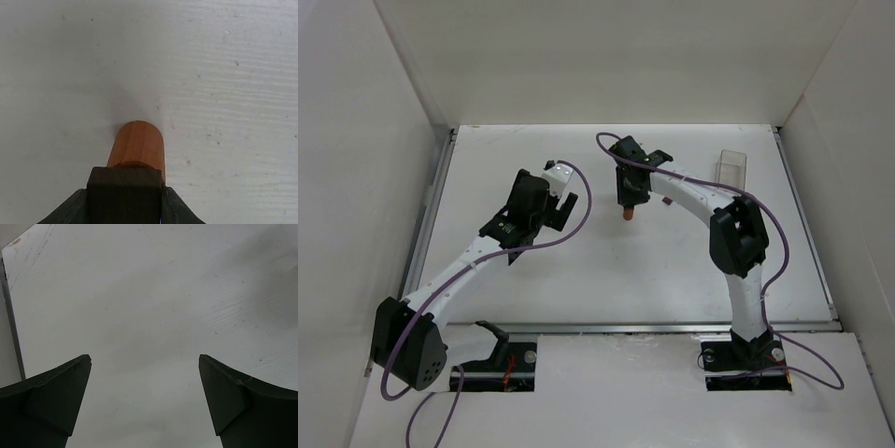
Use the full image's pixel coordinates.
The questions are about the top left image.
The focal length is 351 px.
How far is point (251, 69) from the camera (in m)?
0.190
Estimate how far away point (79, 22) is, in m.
0.184
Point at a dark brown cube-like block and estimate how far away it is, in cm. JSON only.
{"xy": [125, 204], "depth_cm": 13.9}
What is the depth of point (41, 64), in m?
0.194
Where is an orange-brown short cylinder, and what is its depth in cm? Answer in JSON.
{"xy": [136, 144], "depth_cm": 17.1}
